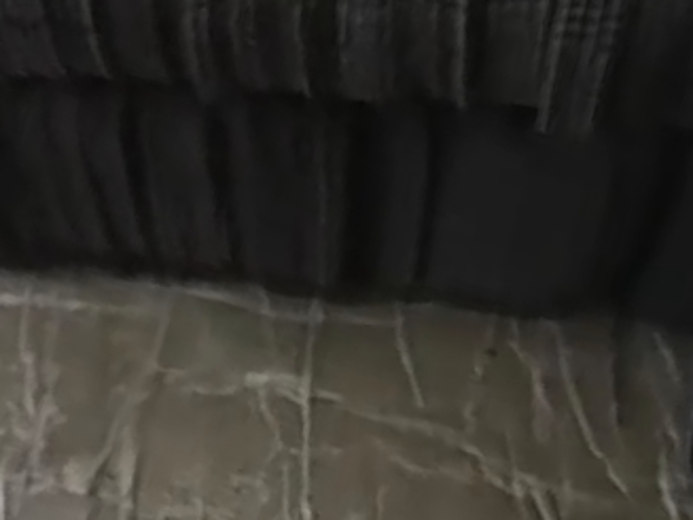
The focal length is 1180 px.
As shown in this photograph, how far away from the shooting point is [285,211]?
0.443 m

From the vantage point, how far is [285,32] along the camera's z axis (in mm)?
367

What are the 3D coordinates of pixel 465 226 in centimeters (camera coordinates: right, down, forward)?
(4.4, -1.3, 44.3)

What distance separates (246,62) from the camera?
378 mm

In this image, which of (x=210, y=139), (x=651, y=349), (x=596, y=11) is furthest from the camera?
(x=651, y=349)

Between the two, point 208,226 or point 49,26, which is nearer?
point 49,26

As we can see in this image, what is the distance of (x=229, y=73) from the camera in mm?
383

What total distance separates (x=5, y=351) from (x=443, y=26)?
221mm

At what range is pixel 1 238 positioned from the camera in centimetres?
47.4

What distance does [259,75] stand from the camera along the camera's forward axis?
0.385m

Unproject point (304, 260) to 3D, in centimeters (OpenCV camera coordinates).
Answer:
(-1.6, 0.0, 45.8)

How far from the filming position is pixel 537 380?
466 mm

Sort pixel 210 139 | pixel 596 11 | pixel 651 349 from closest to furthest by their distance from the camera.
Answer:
pixel 596 11 → pixel 210 139 → pixel 651 349

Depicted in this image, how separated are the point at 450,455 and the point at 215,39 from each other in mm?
181

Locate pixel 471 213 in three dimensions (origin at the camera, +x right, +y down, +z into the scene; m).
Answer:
(0.046, -0.017, 0.437)

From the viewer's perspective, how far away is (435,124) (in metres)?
0.410

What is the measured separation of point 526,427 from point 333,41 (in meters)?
0.173

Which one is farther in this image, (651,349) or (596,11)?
(651,349)

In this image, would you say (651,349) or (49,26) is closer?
(49,26)

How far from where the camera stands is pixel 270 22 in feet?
1.197

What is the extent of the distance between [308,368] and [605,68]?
6.86 inches

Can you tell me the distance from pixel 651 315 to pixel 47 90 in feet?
0.813

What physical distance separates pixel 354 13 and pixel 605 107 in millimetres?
84
